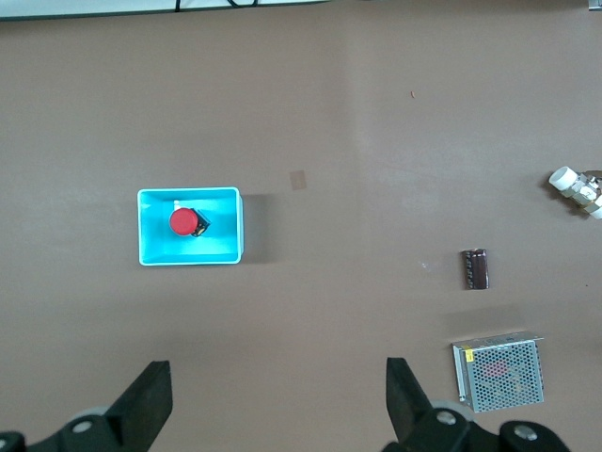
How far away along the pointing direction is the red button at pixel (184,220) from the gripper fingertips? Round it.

35 centimetres

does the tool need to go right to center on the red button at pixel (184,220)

No

